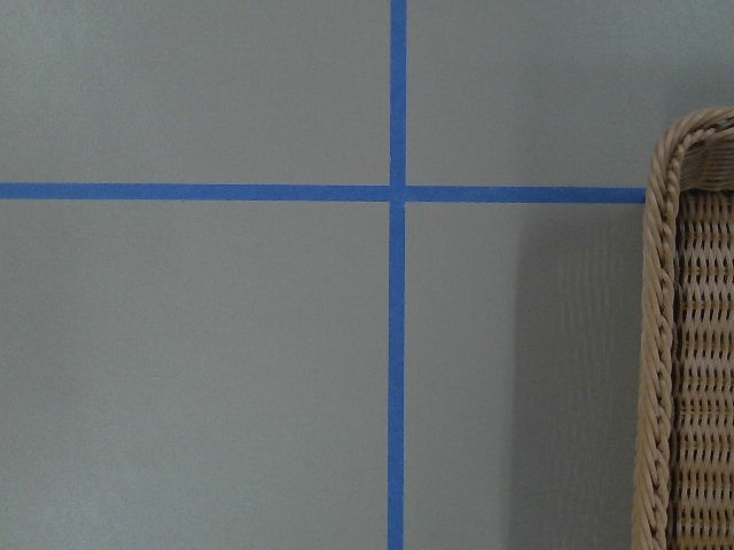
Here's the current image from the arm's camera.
pixel 318,181 depth from viewpoint: 0.341 meters
pixel 276,482 camera range: 0.343 meters
sensor-to-pixel 516,228 distance: 0.340 meters
